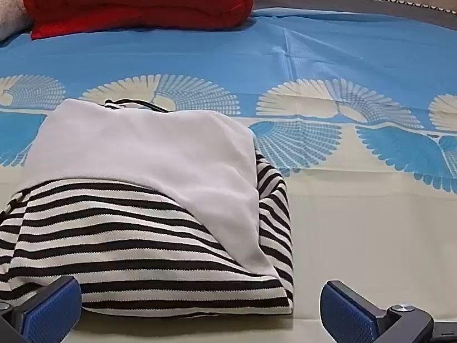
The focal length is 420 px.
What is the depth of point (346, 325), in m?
0.12
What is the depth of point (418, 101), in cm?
66.8
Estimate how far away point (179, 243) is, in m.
0.33
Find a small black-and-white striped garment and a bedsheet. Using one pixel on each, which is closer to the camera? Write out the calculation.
Small black-and-white striped garment: pixel (138, 253), depth ≈ 31.8 cm
Bedsheet: pixel (451, 185), depth ≈ 47.6 cm
Comparison: 31.8 < 47.6
Answer: small black-and-white striped garment
